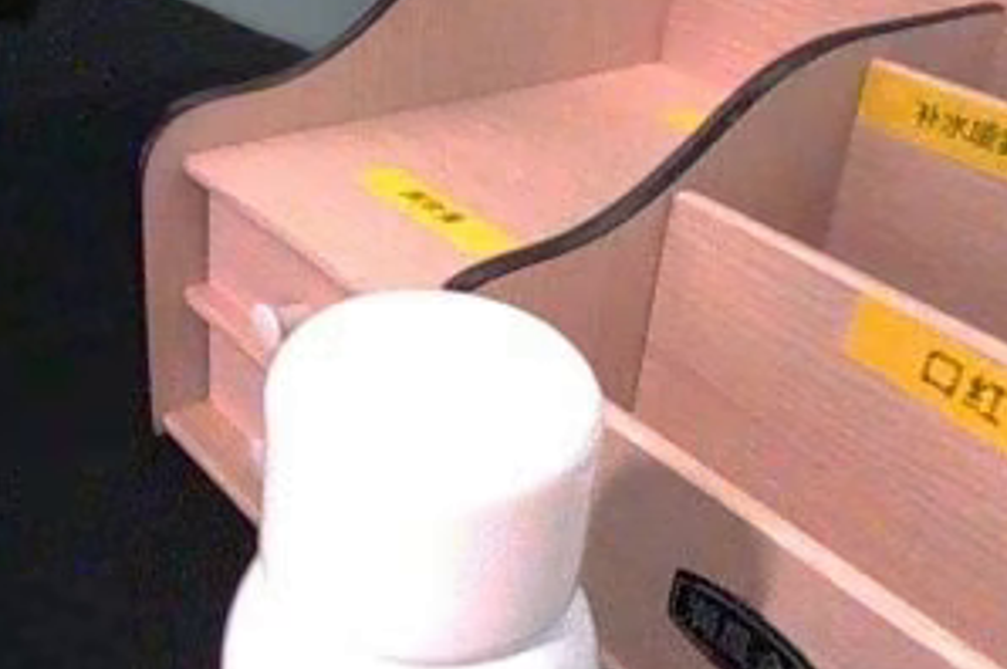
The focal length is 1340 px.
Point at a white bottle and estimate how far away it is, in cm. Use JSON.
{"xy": [407, 633], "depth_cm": 12.2}
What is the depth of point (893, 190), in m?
0.305
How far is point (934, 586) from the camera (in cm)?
24.9
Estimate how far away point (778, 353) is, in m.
0.268
